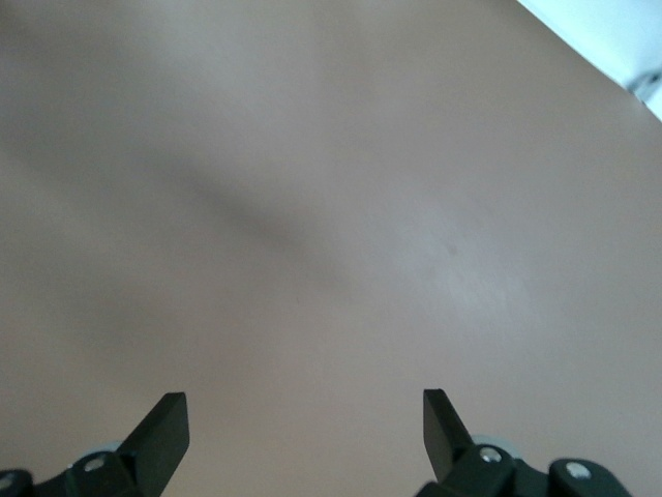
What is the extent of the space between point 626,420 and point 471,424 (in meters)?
0.195

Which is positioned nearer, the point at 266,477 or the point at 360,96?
the point at 360,96

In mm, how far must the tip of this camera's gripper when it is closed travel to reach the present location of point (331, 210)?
366

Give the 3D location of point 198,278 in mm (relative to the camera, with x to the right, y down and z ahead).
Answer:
(-178, 37, 525)

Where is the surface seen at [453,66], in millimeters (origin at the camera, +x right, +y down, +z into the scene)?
(149, -228, 494)

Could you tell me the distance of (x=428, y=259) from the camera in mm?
509

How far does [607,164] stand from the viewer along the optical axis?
490 mm

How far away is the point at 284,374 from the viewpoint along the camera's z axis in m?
0.527

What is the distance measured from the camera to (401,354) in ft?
1.698

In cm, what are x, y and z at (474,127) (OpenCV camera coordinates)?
(17.5, -15.2, 49.7)

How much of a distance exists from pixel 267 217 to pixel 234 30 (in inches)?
9.49

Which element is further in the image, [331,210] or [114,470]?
[331,210]

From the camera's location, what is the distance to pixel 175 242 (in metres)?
0.524

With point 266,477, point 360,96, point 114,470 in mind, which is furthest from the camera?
point 266,477

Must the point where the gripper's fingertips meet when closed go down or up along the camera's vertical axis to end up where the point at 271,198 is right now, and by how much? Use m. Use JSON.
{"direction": "up", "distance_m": 0.126}

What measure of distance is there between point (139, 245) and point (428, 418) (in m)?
0.488

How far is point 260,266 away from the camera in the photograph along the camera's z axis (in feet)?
1.709

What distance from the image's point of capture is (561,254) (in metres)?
0.500

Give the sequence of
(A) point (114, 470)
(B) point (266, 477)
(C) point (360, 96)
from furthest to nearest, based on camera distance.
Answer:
(B) point (266, 477), (C) point (360, 96), (A) point (114, 470)

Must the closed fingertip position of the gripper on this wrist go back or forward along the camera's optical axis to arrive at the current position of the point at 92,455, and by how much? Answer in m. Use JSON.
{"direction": "back", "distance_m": 0.058}

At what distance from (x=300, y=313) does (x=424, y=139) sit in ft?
0.892

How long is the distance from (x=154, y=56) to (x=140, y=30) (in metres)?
0.038

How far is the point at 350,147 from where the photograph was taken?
1.663 ft

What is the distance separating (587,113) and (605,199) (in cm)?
10.8

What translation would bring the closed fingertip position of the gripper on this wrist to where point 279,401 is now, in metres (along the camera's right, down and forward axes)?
(-0.060, 0.140, 0.365)

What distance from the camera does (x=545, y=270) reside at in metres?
0.502
